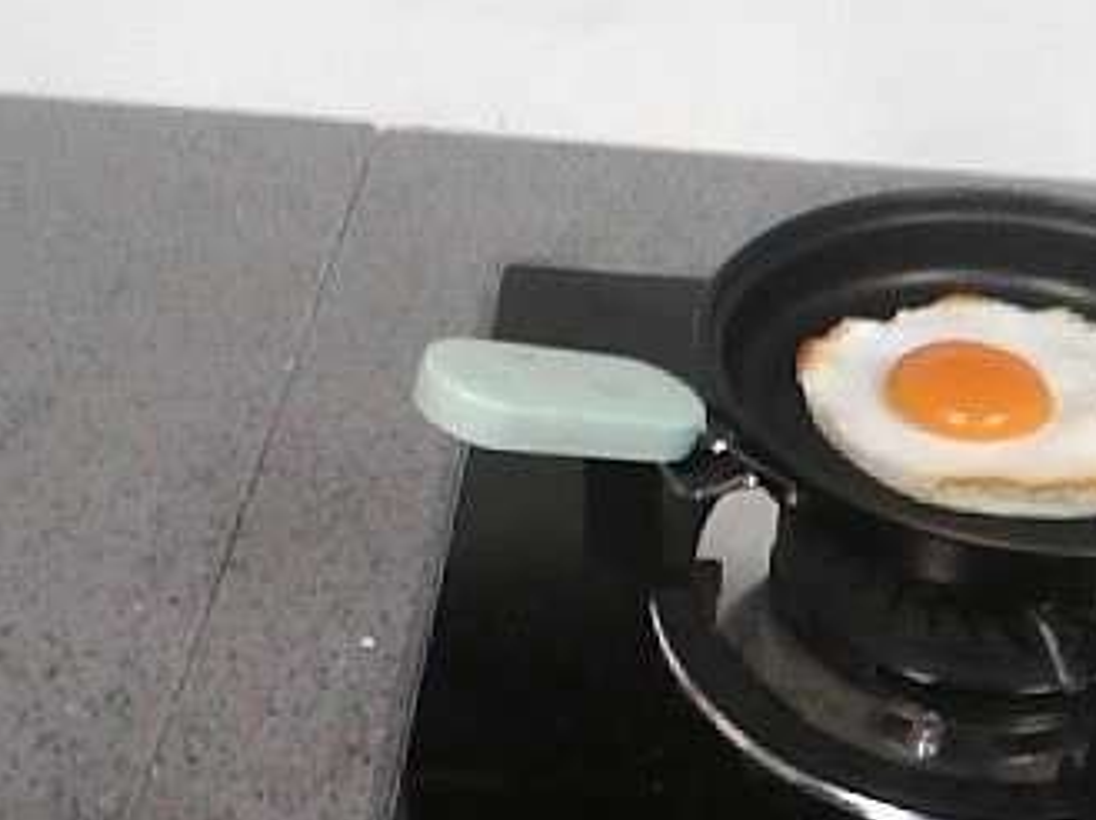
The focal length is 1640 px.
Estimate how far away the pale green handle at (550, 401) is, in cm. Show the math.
Physical span ≈ 6.2 cm
Endpoints: (414, 384), (705, 421)
Span in pixels = sqrt((705 - 414)^2 + (421 - 384)^2) = 293 px
Distance from the camera = focal length * physical span / span in pixels = 1640 * 6.2 / 293 = 34.7 cm
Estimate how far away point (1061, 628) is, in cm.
37.8
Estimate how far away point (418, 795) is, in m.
0.40
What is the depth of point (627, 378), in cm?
35.3
